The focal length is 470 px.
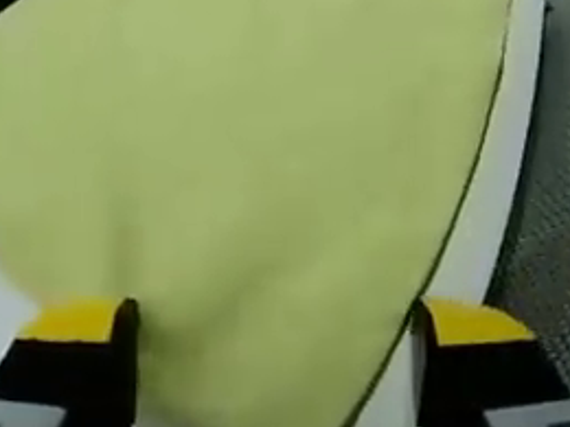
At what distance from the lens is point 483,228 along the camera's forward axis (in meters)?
0.15

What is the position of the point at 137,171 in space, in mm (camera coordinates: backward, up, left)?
(-149, 13, 49)

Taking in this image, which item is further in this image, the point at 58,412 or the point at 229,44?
the point at 229,44

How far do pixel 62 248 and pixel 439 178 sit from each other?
12.6 cm

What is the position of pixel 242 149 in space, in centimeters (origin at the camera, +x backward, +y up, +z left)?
(-15.4, 2.1, 1.4)

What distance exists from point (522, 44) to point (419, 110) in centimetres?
7.7

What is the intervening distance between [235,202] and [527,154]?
0.12m

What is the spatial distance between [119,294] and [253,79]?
9.2 cm

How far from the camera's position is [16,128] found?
0.15 m

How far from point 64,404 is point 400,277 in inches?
3.87

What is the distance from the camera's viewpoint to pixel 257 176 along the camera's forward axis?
150 mm

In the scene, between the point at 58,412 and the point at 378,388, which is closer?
the point at 58,412

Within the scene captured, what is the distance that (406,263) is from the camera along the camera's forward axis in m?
0.14

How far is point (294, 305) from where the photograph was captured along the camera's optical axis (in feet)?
0.43

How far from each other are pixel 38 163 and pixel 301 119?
3.79 inches

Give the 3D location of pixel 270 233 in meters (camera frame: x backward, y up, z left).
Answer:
(-0.141, -0.006, 0.004)

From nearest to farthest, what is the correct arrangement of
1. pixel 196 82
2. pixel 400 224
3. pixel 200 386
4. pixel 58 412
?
pixel 58 412
pixel 200 386
pixel 400 224
pixel 196 82

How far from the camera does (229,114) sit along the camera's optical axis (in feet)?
0.53

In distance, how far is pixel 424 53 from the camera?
0.586ft

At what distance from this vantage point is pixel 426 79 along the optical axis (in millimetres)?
172

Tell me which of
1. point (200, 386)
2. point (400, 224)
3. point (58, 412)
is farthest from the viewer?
point (400, 224)

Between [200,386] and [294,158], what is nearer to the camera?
[200,386]

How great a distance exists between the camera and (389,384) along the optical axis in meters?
0.12
